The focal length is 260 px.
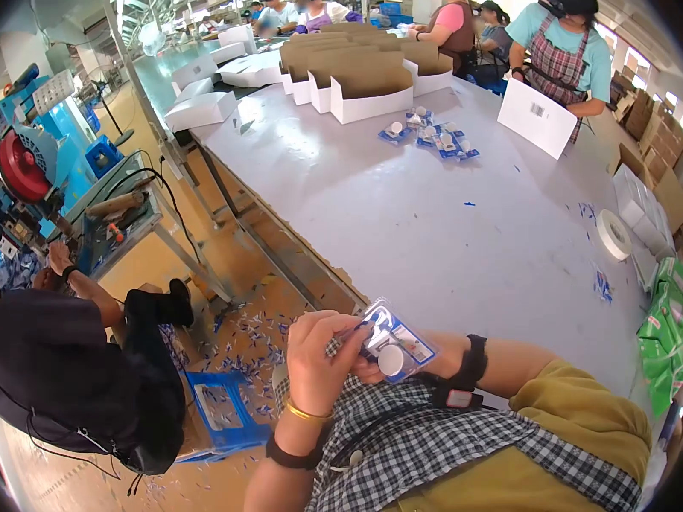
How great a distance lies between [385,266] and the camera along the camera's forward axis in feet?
1.670

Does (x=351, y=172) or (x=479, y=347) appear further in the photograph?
(x=351, y=172)

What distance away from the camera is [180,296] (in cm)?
117.0

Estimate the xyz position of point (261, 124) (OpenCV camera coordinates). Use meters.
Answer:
(-0.281, -0.468, 0.816)

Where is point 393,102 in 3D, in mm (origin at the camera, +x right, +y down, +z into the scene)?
(176, -508, 751)

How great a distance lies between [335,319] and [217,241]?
1414 mm

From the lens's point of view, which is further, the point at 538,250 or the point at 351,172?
the point at 351,172

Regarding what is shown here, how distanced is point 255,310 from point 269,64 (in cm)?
124.3

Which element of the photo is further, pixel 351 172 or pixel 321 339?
pixel 351 172

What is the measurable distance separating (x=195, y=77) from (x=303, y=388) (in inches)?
61.36

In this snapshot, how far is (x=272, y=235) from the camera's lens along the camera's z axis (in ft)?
4.519

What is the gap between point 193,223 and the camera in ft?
5.294

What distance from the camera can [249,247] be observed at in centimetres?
140.0

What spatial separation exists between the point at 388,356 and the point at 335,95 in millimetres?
766

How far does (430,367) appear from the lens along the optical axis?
31.1 centimetres

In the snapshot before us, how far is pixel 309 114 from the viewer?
82.4 centimetres

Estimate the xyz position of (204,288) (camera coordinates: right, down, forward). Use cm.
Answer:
(-68.5, 16.4, 117.4)

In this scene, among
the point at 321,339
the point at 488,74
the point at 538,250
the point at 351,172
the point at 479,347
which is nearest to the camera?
the point at 321,339

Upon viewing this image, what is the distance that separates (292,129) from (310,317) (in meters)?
0.707

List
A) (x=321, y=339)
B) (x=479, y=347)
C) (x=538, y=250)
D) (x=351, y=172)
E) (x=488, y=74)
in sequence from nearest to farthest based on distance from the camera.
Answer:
(x=321, y=339), (x=479, y=347), (x=538, y=250), (x=351, y=172), (x=488, y=74)

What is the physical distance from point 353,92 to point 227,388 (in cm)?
115.3

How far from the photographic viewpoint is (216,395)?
3.367 ft

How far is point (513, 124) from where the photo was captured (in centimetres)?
74.0
